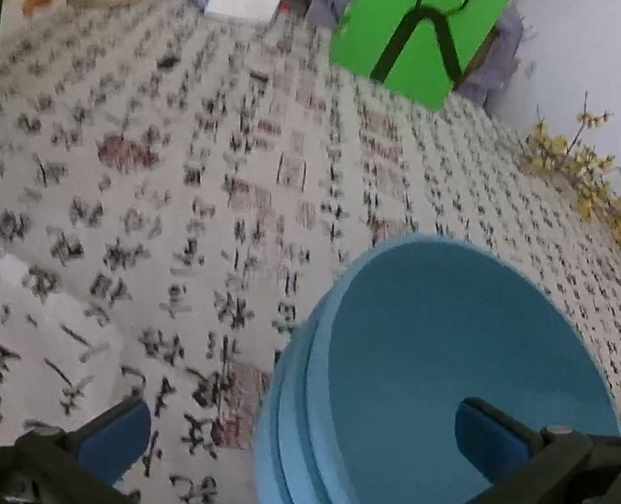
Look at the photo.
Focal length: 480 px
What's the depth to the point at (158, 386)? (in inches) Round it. 9 in.
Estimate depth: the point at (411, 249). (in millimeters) 187 mm.
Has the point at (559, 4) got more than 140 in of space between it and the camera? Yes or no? No.
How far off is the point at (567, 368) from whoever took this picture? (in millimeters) 199 mm.
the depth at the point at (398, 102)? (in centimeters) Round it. 65 cm.
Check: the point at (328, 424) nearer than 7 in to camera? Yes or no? Yes.
